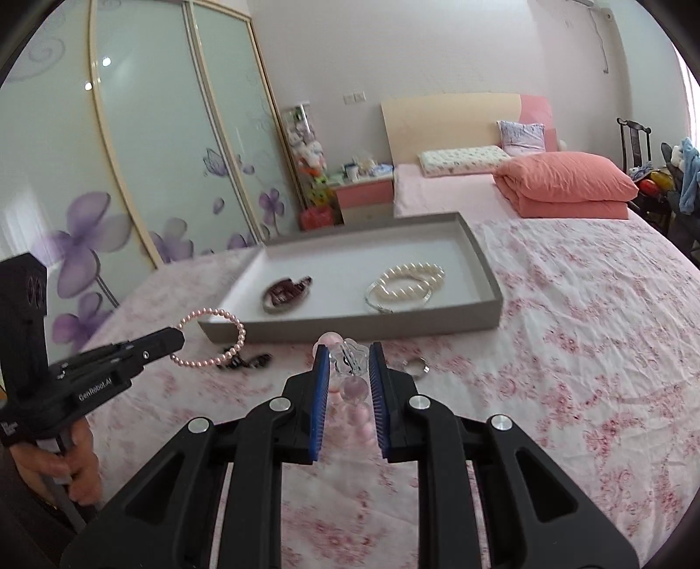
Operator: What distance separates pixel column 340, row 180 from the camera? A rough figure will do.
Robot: 198 centimetres.
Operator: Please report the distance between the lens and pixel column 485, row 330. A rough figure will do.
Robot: 22 centimetres.
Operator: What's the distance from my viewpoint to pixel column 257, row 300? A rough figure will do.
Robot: 35 centimetres.
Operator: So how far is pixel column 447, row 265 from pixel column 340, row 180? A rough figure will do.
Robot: 185 centimetres.
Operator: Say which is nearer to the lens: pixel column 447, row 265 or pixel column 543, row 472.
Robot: Pixel column 543, row 472.
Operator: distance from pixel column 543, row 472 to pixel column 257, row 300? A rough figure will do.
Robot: 36 centimetres.
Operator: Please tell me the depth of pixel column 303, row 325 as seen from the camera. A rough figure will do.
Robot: 25 centimetres.
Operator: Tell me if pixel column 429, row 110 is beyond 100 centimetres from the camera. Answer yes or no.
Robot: Yes.
